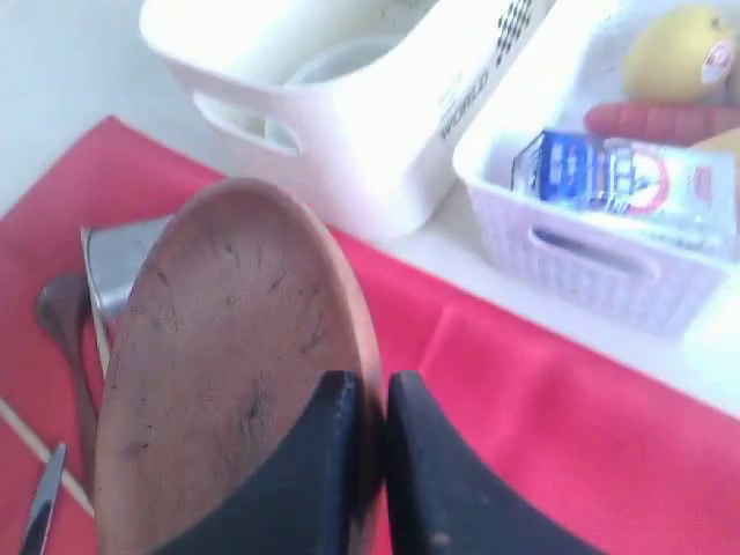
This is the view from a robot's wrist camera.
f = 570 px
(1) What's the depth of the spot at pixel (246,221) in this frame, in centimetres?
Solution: 15 cm
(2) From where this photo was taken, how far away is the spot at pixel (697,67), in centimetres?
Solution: 33 cm
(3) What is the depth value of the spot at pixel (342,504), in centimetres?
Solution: 9 cm
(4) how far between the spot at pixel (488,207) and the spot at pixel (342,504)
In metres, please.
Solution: 0.23 m
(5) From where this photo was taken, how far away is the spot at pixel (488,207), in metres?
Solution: 0.29 m
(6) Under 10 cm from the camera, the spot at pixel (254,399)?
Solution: no
